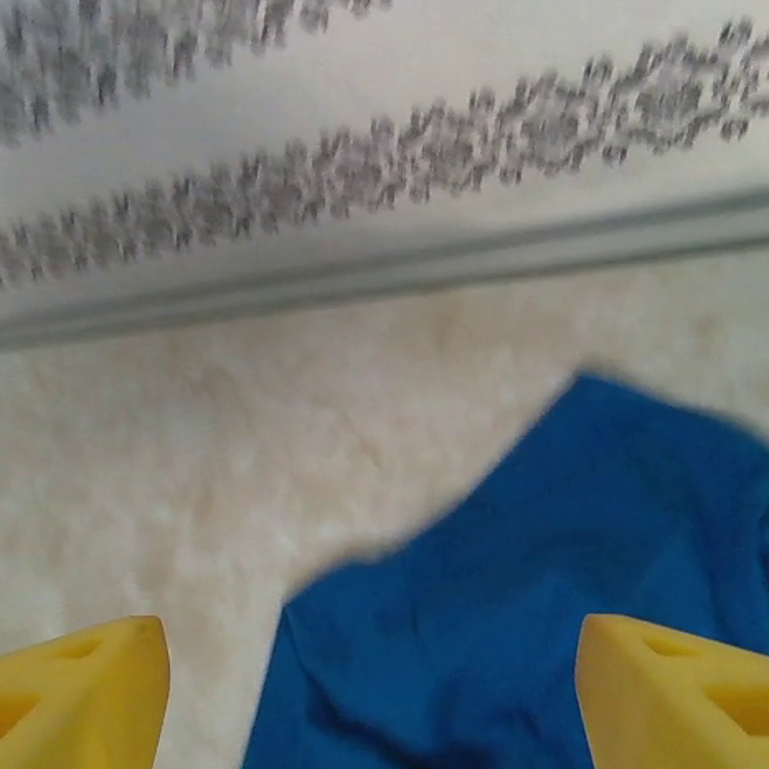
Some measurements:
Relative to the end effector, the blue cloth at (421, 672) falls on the right.
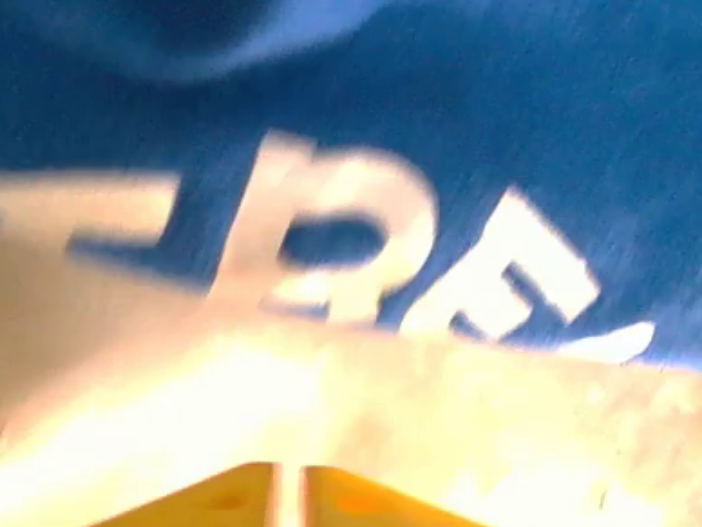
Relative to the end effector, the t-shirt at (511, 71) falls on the right.
